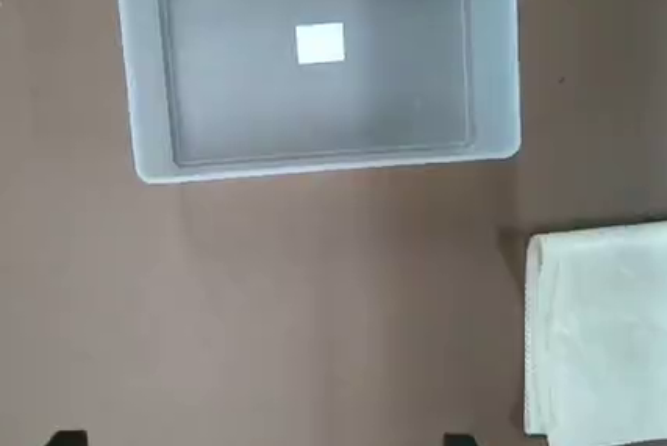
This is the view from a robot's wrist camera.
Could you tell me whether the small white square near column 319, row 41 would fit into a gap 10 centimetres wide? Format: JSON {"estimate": true}
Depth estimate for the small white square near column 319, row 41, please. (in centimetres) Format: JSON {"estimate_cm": 59.1}
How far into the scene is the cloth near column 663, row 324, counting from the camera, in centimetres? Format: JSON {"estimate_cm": 60.9}
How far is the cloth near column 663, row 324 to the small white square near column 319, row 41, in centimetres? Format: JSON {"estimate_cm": 44.7}
